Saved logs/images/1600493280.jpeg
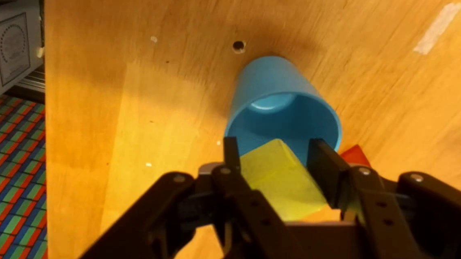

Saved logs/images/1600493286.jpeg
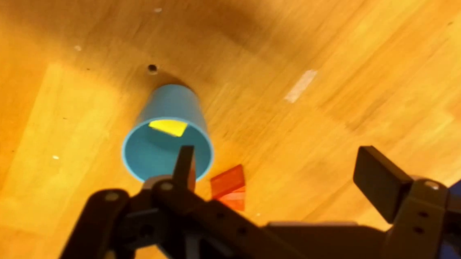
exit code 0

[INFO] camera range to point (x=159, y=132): 305 mm.
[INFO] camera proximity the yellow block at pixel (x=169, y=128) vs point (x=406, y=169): The yellow block at pixel (x=169, y=128).
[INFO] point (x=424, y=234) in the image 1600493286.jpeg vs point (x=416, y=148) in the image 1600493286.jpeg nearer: Point (x=424, y=234) in the image 1600493286.jpeg.
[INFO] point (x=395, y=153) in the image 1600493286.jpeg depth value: 369 mm.
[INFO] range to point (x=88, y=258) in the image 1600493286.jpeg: 77 mm.
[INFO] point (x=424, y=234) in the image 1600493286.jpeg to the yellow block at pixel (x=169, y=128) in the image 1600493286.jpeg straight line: 228 mm.
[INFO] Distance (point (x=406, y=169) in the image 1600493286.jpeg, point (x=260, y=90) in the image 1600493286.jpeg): 228 mm.
